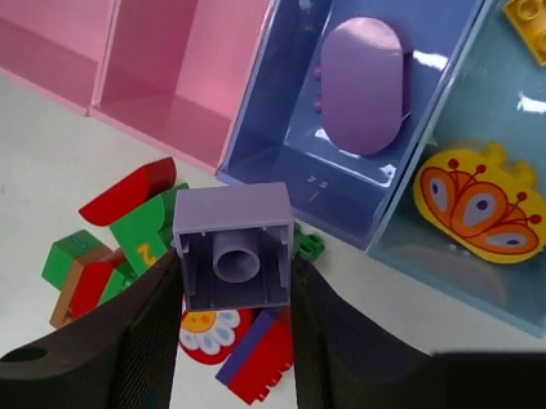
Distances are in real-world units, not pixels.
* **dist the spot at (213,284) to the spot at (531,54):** 18.7cm
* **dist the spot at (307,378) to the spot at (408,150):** 12.8cm
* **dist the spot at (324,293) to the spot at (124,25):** 18.5cm
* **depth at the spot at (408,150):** 20.1cm
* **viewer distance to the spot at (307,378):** 9.4cm
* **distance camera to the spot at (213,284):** 14.6cm
